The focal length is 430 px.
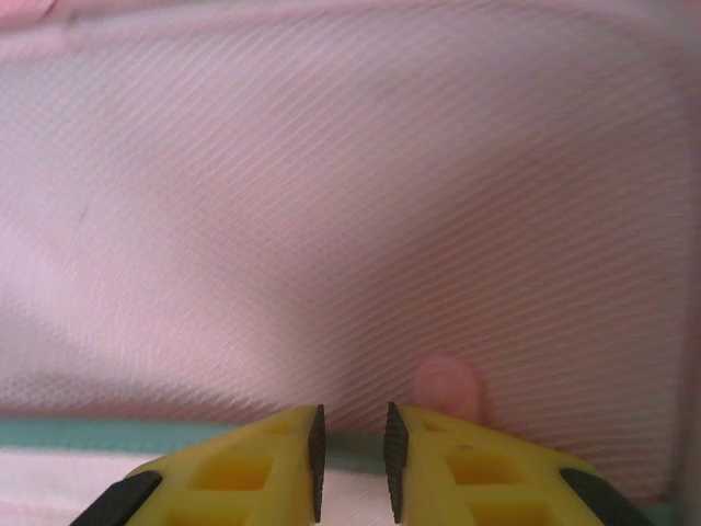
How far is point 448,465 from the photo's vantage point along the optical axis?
2.59 inches

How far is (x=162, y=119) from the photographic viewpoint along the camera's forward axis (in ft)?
0.310

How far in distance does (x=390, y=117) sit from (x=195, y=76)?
0.043m

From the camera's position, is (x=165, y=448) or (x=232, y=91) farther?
(x=165, y=448)

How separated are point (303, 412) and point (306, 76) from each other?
0.219ft

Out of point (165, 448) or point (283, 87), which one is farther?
point (165, 448)

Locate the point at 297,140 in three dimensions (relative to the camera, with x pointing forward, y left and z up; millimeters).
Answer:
(90, 11, 26)

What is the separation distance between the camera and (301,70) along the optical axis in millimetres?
87

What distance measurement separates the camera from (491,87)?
0.265 ft

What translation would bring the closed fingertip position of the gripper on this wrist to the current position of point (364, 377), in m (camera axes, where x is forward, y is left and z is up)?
(0.005, -0.001, 0.009)

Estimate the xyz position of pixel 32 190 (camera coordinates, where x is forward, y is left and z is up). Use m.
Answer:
(0.103, 0.077, 0.019)

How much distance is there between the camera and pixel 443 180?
0.085 meters

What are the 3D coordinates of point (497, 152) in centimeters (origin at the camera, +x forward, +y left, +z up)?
(8.2, -2.8, 2.2)

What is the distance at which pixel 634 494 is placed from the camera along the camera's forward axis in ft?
0.289

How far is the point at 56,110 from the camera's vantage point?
0.322 feet

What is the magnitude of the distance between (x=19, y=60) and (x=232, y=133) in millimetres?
51

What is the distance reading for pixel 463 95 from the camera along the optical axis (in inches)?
3.23

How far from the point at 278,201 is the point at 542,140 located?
0.054 m

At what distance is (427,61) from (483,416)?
7.4 cm

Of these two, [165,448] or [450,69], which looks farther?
[165,448]

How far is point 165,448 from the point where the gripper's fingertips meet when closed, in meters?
0.055

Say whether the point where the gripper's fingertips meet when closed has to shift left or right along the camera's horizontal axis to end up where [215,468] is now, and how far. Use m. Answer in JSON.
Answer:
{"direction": "left", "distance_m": 0.023}

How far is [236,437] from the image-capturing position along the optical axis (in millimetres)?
74

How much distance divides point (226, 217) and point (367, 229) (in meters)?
0.032
